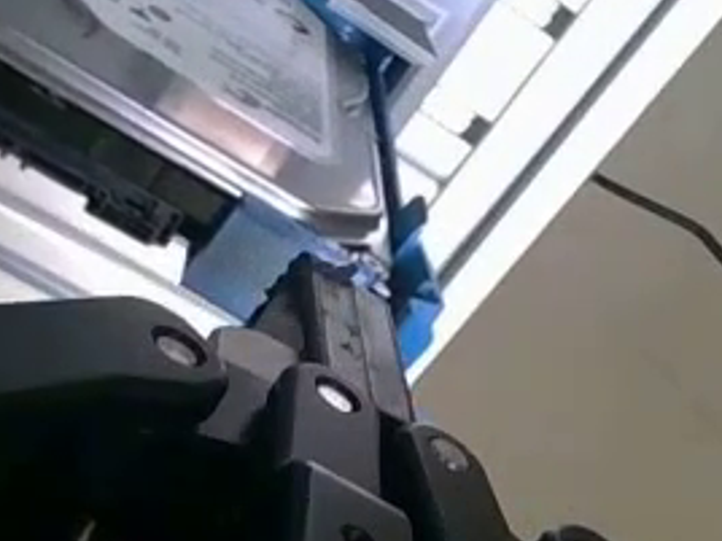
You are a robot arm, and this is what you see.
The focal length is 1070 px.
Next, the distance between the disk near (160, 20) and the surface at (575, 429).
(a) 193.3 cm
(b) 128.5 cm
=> b
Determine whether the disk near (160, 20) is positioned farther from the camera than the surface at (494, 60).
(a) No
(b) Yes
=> a
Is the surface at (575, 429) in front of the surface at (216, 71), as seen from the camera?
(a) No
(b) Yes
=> a
